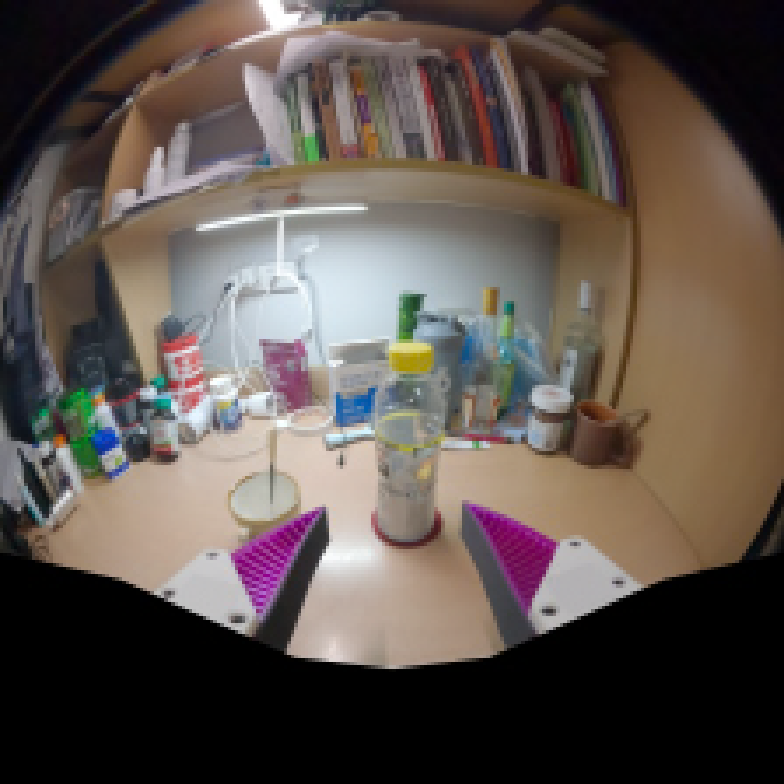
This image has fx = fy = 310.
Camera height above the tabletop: 31.7 cm
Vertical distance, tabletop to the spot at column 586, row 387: 11.0 cm
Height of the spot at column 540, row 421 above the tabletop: 7.0 cm
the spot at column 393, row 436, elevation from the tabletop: 16.7 cm
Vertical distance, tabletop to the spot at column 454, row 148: 52.5 cm
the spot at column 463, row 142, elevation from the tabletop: 53.8 cm
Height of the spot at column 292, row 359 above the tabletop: 12.7 cm
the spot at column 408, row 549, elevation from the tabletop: 0.0 cm
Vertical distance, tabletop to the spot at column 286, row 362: 12.0 cm
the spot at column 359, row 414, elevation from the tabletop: 2.4 cm
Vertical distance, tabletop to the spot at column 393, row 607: 0.0 cm
